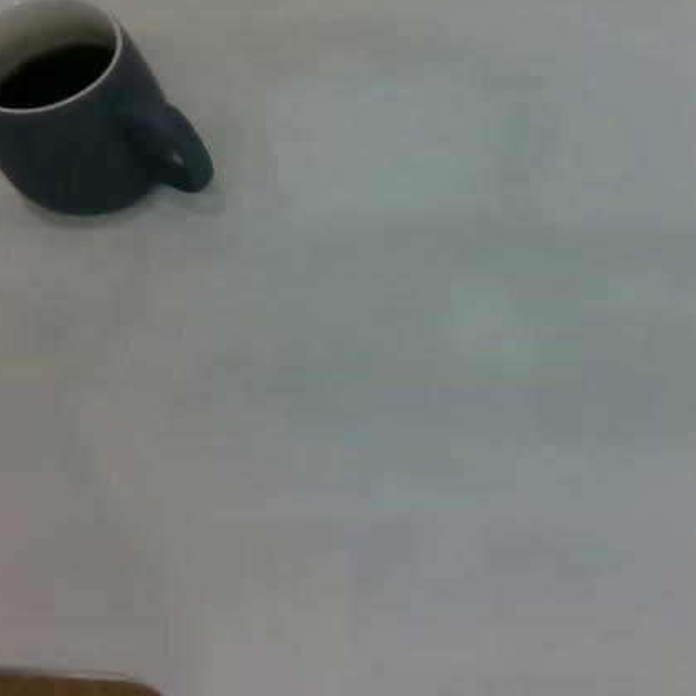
the cup at (70, 127) grip opening ... 10 cm
lens-to-cup at (70, 127) distance ... 50 cm
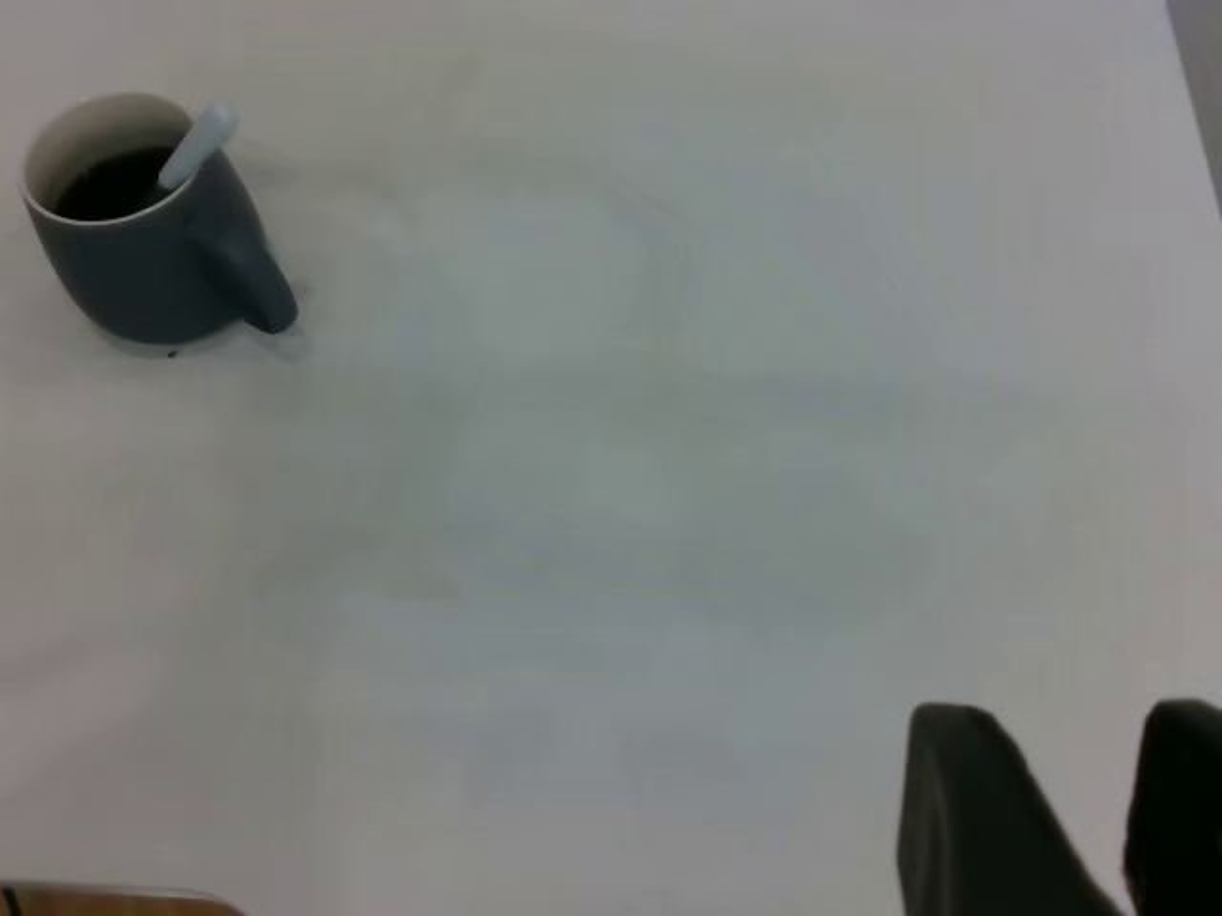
lens-to-cup at (132, 249) distance ... 50 cm
